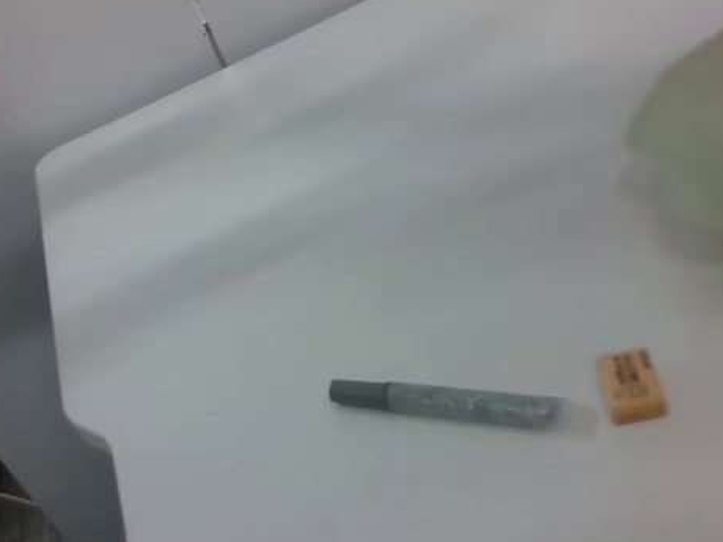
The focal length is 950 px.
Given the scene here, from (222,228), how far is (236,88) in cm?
22.9

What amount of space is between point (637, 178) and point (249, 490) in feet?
0.915

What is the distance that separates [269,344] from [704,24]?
1.229 ft

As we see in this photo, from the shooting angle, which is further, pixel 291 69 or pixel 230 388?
pixel 291 69

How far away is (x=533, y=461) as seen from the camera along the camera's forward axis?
1.342ft

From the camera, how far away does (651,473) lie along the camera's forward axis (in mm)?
387

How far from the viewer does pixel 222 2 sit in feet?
2.865

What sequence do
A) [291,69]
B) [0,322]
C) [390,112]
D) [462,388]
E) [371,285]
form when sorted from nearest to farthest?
[462,388]
[371,285]
[390,112]
[291,69]
[0,322]

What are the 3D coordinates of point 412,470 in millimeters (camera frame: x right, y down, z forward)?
(23, 90, 425)

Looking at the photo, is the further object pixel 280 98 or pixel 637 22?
pixel 280 98

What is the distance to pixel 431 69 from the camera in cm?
74.7

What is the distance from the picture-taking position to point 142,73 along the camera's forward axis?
2.877 ft

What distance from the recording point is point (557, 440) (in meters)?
0.415

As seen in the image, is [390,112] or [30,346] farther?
[30,346]

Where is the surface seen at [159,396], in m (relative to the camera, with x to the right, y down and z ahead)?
(-0.113, 0.070, 0.527)

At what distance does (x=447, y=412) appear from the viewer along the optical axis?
1.442 feet

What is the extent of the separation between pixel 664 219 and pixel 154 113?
49.9 centimetres

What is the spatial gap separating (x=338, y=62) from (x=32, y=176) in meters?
0.308

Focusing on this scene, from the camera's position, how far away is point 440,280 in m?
0.531

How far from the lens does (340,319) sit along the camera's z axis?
0.530 m

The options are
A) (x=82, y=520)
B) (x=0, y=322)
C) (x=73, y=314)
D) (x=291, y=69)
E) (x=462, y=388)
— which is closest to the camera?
(x=462, y=388)

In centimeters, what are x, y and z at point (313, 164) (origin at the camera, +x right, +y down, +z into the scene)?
(-3.5, -7.7, 68.6)

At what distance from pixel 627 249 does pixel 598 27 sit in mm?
268
